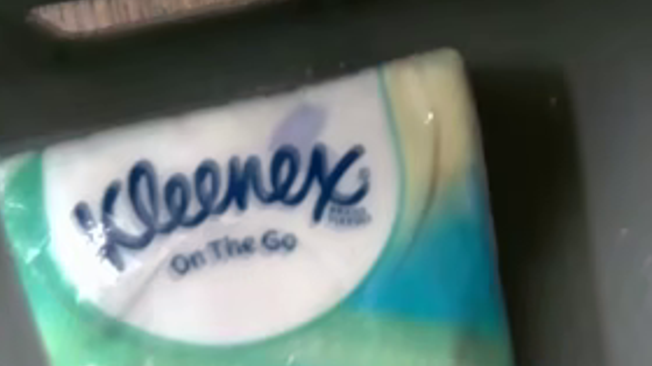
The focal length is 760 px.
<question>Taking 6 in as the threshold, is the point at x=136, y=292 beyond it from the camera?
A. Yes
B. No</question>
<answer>B</answer>
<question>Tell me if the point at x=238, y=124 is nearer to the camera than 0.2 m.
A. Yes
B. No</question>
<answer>A</answer>
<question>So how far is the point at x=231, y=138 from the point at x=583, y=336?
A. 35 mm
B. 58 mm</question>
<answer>B</answer>
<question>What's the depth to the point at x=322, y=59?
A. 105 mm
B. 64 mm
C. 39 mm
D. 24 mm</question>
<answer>A</answer>
